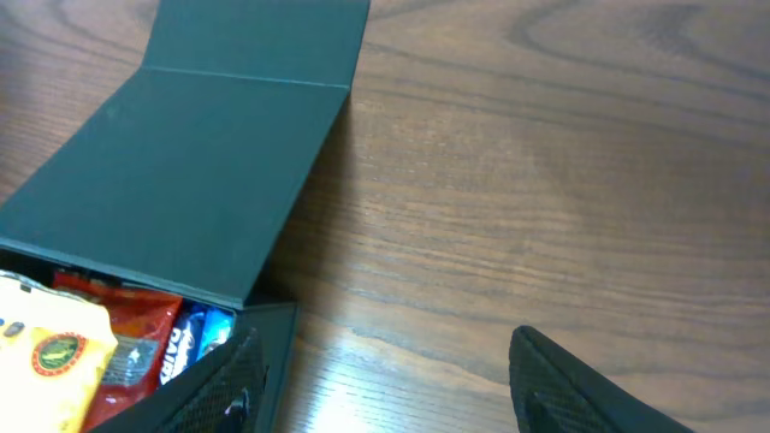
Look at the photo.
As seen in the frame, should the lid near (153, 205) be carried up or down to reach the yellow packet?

Down.

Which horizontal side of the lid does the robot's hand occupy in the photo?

Right.

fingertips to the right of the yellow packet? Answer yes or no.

Yes.

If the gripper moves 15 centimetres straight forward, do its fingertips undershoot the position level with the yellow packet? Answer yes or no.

No.

